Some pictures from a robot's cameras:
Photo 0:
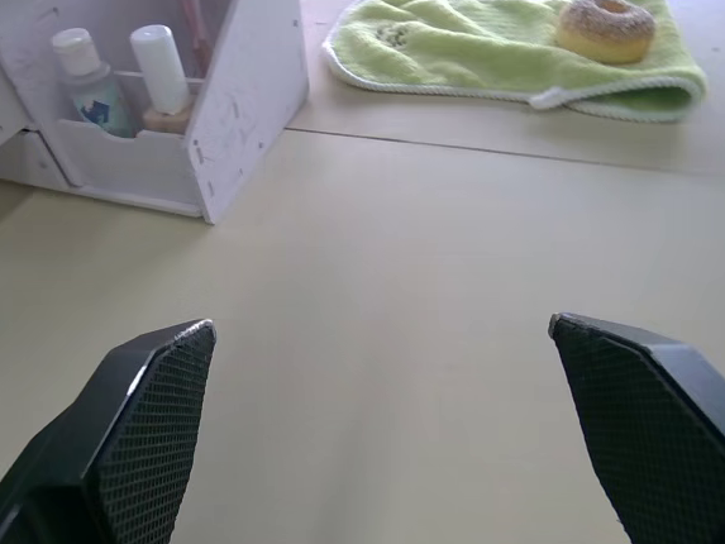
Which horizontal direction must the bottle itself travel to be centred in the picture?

right

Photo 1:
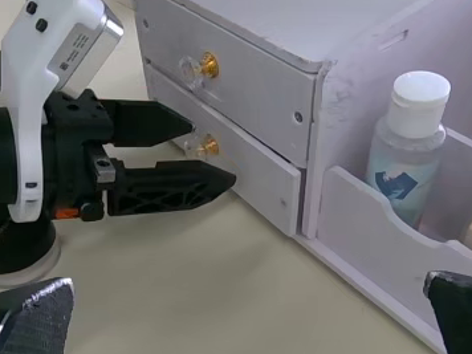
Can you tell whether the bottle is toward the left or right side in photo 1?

right

